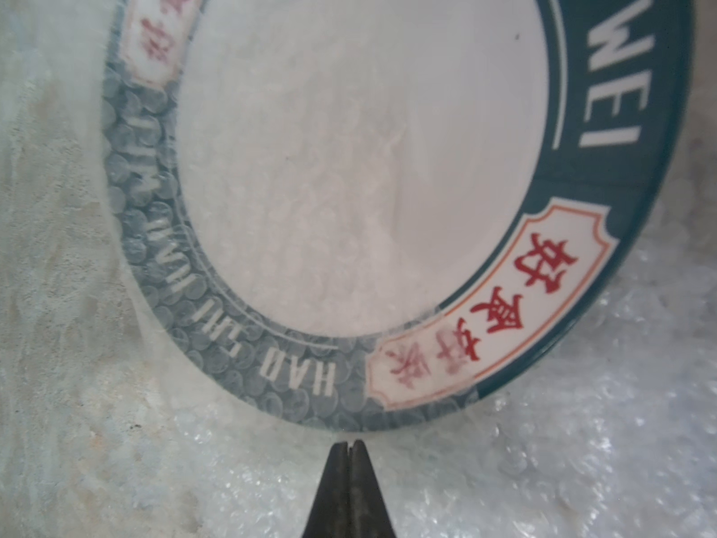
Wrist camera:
A straight line from the bubble wrap near <628, 443> to the green-lettered plate near <350, 139> would be 4.5 inches long.
Along the camera's viewing axis, point <498, 326> is 3.5 inches out.
The distance from the camera to the green-lettered plate near <350, 139> is 3.9 inches.
